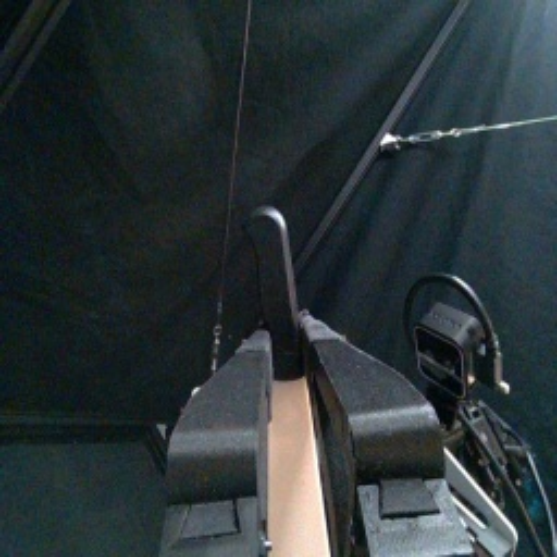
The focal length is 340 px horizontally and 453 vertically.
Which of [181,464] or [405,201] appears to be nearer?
[181,464]

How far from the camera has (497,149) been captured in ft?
2.615

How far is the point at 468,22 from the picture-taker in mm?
785

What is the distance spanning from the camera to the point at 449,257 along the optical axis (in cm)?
81.6

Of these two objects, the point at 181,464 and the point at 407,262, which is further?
the point at 407,262

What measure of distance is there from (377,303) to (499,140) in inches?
15.91

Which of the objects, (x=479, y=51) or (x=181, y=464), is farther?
(x=479, y=51)

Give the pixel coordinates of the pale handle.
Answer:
(283, 447)

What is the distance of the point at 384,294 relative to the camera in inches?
32.74

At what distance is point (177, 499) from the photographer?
7.0cm

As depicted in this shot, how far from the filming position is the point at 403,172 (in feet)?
2.727

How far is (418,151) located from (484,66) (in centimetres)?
19.9

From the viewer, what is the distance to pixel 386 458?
0.071 meters

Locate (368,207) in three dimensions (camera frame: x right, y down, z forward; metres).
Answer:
(0.221, -0.137, 0.847)

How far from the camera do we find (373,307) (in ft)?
2.737

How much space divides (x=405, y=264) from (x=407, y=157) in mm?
196

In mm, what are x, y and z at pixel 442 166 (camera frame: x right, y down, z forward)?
(397, -210, 826)
